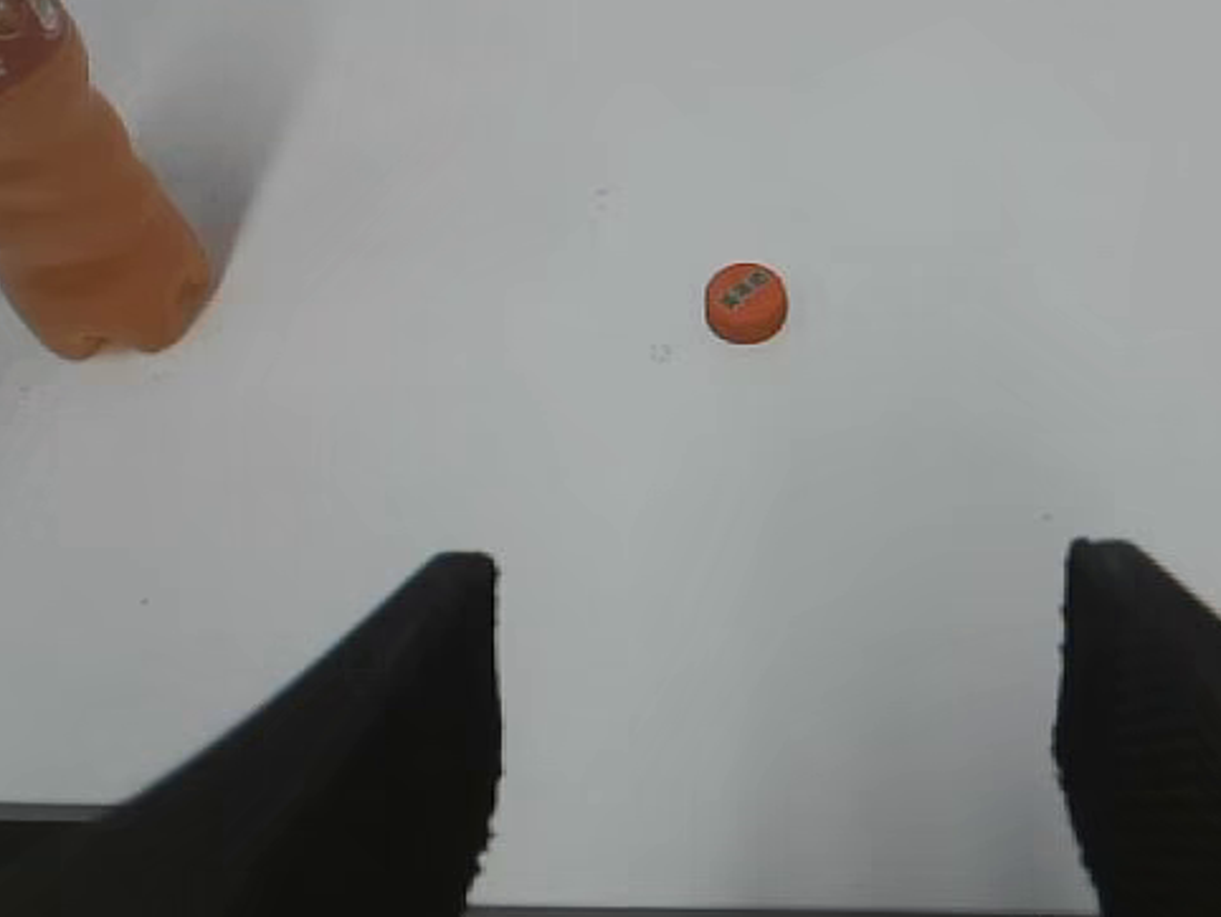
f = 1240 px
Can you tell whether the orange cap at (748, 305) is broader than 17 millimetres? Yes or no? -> Yes
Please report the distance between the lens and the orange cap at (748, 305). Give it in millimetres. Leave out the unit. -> 448
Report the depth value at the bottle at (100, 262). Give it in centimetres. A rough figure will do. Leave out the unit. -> 42
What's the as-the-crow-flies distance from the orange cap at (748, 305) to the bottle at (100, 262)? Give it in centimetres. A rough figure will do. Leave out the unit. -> 22
